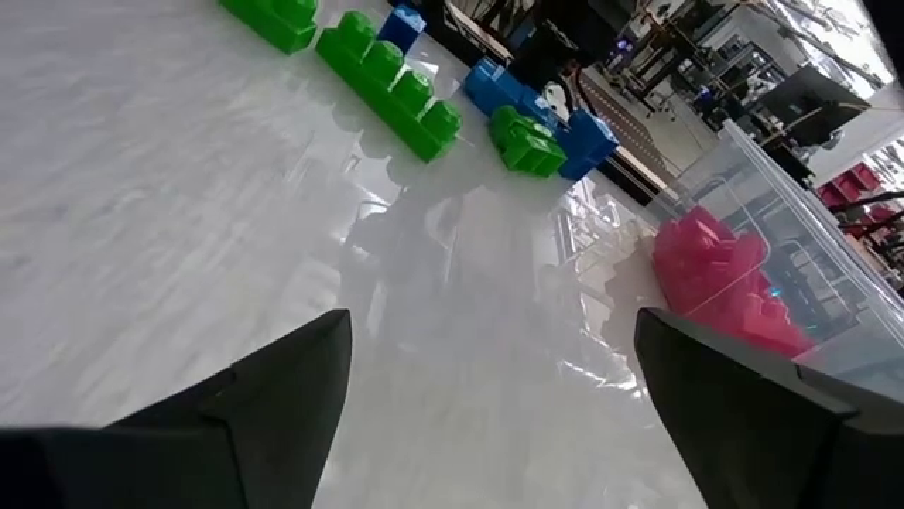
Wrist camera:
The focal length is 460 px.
In a selfie-style mirrored version of this photo, is the blue block @ (588, 142) on the left side?
A) no
B) yes

B) yes

Suppose a hand presses on the camera-view right side of the green block @ (365, 58) and shoves it sideways; will the green block @ (365, 58) go away from the gripper or toward the gripper?
A) away from the gripper
B) toward the gripper

A) away from the gripper

If the green block @ (365, 58) were moved farther out on its current side of the gripper, which way would it go in the image, right or left?
A) left
B) right

A) left

In a per-half count of items, which half's total, left or right, does the blue block @ (588, 142) not add to?
A) left
B) right

A) left

